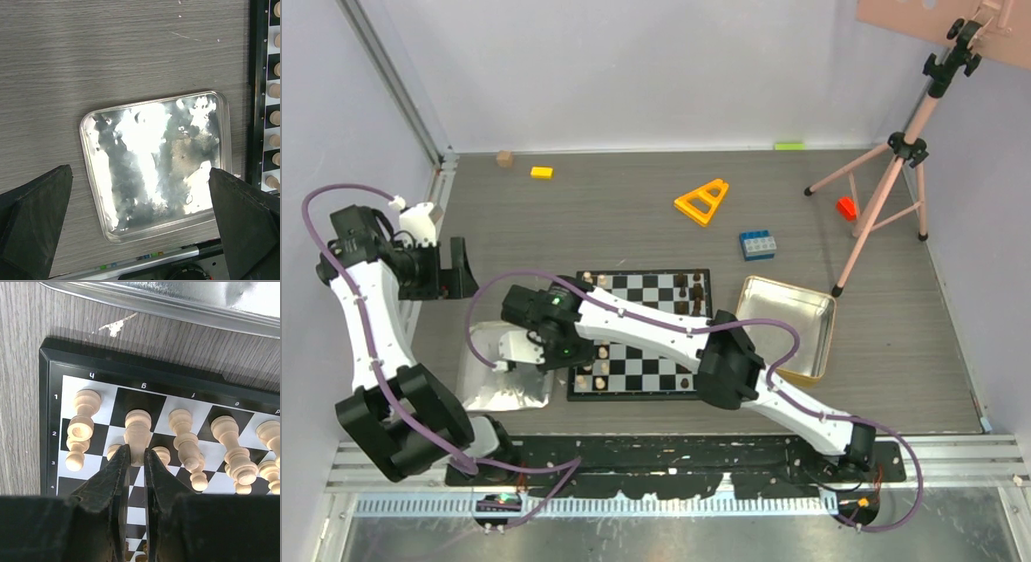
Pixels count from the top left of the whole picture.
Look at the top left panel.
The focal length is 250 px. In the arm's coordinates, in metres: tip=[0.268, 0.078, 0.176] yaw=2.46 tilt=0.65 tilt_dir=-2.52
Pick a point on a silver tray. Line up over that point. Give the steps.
Silver tray: pixel (92, 152)
Spot straight below the gripper: (114, 123)
Error right in the picture ≈ -0.028 m
Error up in the picture ≈ -0.034 m
Picture right, in the arm's axes = (cos(yaw), sin(yaw)) = (cos(2.46), sin(2.46)) = (-0.777, 0.630)
Picture up, in the arm's axes = (-sin(yaw), cos(yaw)) = (-0.630, -0.777)
Move = error right × picture right + error up × picture up = -0.028 × (-0.777, 0.630) + (-0.034) × (-0.630, -0.777) = (0.043, 0.009) m
Goal = tip + move = (0.268, 0.078) + (0.043, 0.009) = (0.311, 0.087) m
Distance to move = √(0.043² + 0.009²) = 0.044 m
Lined up before the move (within 0.02 m)? 0.044 ≥ 0.02, so no
